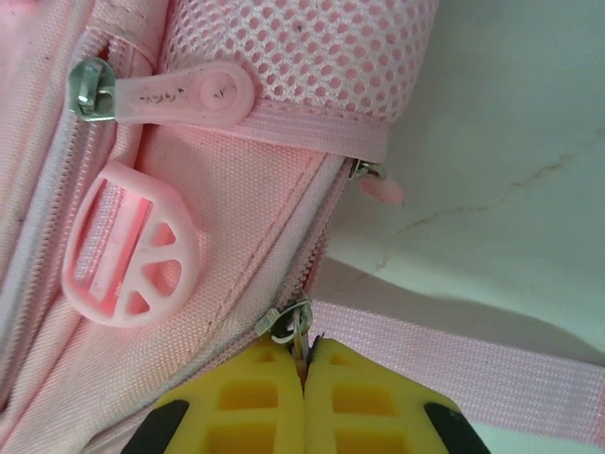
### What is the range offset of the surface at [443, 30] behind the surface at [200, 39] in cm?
4.9 cm

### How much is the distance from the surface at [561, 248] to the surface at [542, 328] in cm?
2.7 cm

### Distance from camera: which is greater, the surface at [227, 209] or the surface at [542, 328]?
The surface at [542, 328]

